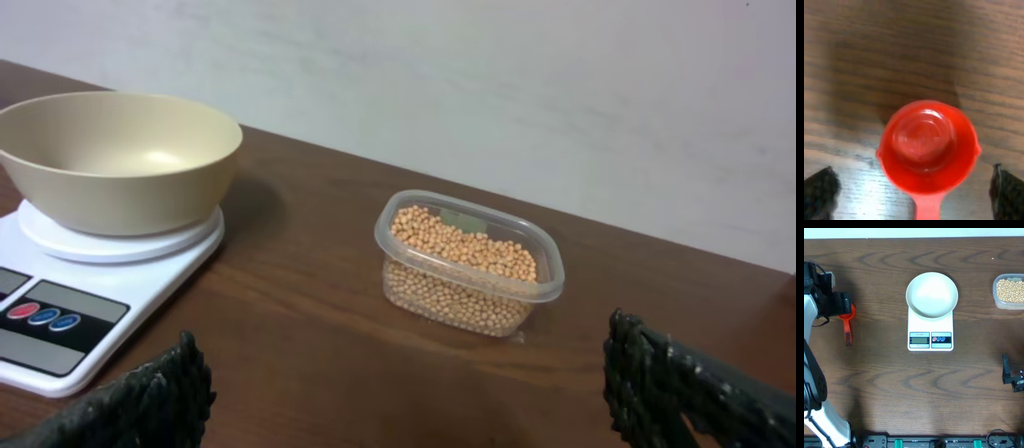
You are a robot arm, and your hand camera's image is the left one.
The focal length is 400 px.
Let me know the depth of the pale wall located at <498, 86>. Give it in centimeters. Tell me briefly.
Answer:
The z-distance from the camera to the pale wall located at <498, 86> is 53.8cm.
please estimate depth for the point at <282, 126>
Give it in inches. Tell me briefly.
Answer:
From the viewpoint of this photo, the point at <282, 126> is 24.3in away.
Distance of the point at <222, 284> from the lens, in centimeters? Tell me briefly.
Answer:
In camera coordinates, the point at <222, 284> has a depth of 33.6cm.
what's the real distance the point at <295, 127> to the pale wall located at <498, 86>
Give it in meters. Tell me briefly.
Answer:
Going straight from the point at <295, 127> to the pale wall located at <498, 86> covers 0.303m.
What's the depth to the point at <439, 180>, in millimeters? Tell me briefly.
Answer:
The point at <439, 180> lies at roughly 607mm from the camera.
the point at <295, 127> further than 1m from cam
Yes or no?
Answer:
no
